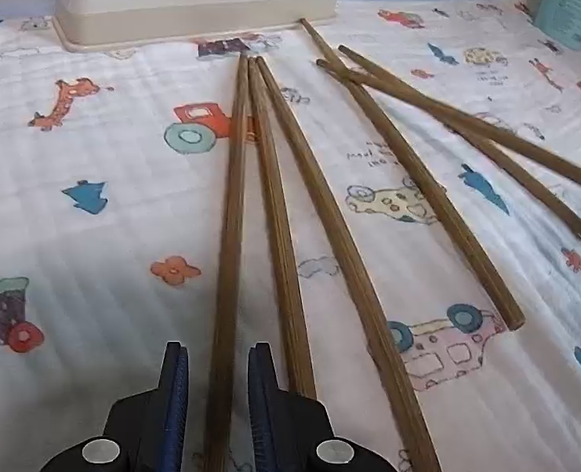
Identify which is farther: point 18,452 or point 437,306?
point 437,306

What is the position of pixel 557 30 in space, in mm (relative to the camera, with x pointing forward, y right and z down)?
(471, 324, -236)

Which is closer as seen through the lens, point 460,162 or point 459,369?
point 459,369

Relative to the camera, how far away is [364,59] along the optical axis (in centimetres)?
28.1

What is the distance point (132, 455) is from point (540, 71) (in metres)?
0.425

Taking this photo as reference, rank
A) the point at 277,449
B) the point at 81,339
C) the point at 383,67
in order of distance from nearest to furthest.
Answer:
the point at 277,449
the point at 81,339
the point at 383,67

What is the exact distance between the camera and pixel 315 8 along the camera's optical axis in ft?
1.000

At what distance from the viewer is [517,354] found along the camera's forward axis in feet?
0.529

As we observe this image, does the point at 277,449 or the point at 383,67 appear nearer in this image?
the point at 277,449

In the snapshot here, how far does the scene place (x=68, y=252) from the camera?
5.78 inches

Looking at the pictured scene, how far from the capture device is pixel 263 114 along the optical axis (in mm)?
215

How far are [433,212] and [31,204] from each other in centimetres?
16.0

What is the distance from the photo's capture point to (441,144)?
24.0 cm

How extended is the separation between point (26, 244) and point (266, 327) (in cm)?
8.5

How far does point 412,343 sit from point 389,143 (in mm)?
107

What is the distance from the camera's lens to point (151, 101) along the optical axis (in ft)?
0.695

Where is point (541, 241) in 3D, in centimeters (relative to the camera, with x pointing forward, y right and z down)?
(20.8, 12.0, 0.3)

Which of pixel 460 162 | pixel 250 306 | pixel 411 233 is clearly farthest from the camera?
pixel 460 162

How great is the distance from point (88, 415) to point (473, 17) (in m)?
0.465

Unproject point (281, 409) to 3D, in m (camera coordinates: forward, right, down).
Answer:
(0.092, -0.001, 0.034)

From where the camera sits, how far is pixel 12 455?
0.329ft

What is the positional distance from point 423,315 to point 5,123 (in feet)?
0.616

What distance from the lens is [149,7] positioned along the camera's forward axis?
235 millimetres
